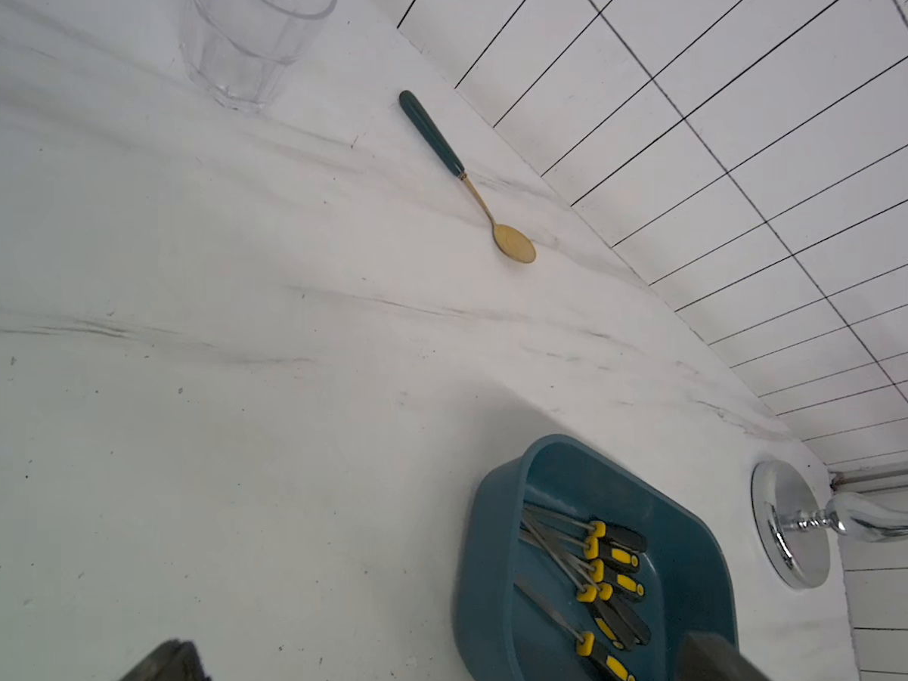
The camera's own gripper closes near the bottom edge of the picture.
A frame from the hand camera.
### The spoon at (513, 243), relative to the gripper: left side or right side?
right

### The spoon at (513, 243) — how far ahead of the fingertips along the approach axis? Roughly is fine.
43 centimetres

